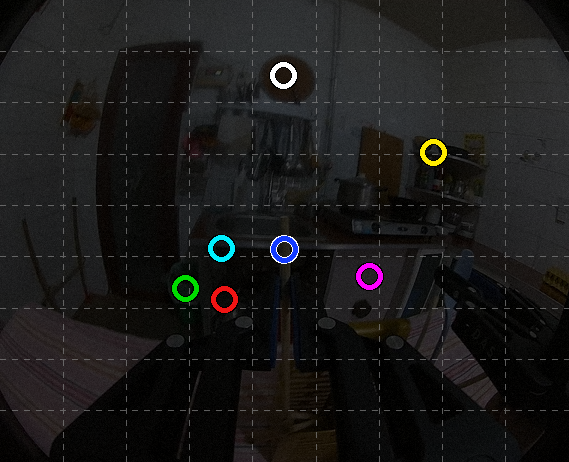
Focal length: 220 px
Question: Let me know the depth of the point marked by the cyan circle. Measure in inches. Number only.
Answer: 36.4

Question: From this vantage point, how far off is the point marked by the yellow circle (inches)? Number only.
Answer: 55.7

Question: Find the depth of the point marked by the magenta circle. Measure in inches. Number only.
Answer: 44.0

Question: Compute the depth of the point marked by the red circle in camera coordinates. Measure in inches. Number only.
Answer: 47.2

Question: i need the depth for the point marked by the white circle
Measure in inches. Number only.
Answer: 46.4

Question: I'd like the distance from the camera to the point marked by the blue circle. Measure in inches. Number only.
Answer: 5.3

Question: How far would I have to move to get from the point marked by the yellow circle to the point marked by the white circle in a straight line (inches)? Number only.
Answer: 51.2

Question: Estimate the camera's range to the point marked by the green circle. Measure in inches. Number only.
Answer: 40.5

